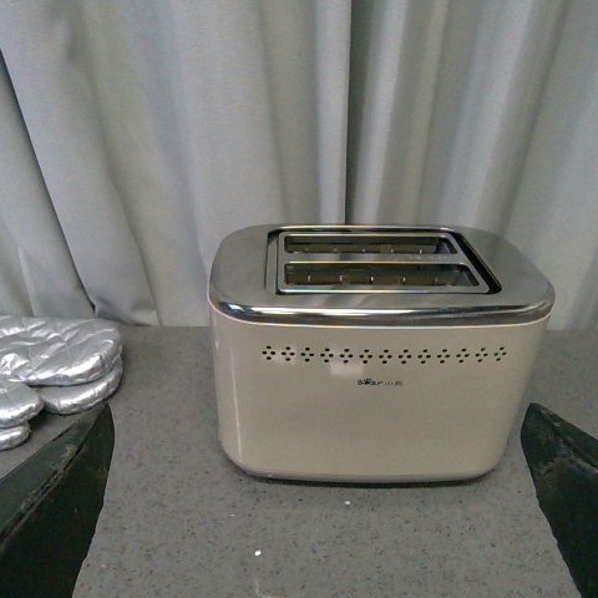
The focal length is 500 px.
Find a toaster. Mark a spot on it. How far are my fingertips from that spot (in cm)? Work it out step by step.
Where the fingertips would meet: at (306, 416), depth ≈ 10.0 cm
Toaster: at (379, 373), depth ≈ 34.7 cm
Ahead = object depth - fingertip depth = 34.7 - 10.0 = 24.7 cm
Right of the fingertips ≈ 7.0 cm
Down from the fingertips ≈ 2.5 cm
Distance = √(ahead² + right² + down²) = √(24.7² + 7.0² + 2.5²) = 25.8 cm
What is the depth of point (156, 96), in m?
0.517
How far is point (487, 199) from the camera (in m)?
0.552
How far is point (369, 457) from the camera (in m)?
0.394
